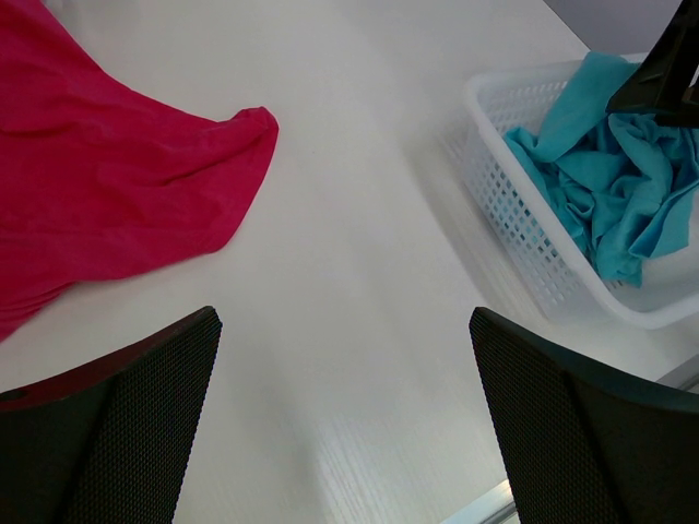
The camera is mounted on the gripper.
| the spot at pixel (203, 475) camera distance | 0.290 m |
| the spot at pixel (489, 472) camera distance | 0.330 m |
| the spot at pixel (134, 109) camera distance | 0.406 m |
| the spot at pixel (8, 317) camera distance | 0.295 m |
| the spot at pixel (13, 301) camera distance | 0.296 m |
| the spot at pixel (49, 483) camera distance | 0.067 m |
